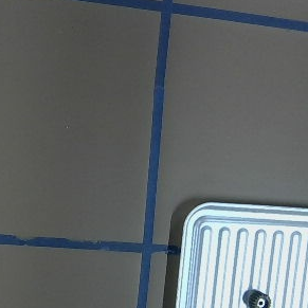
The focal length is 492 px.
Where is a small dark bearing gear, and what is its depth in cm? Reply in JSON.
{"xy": [259, 302], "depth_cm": 52.1}
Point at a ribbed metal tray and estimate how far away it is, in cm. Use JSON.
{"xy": [300, 259], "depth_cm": 52.8}
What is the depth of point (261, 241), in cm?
52.0
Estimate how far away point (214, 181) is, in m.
0.508
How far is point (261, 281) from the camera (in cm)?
52.5
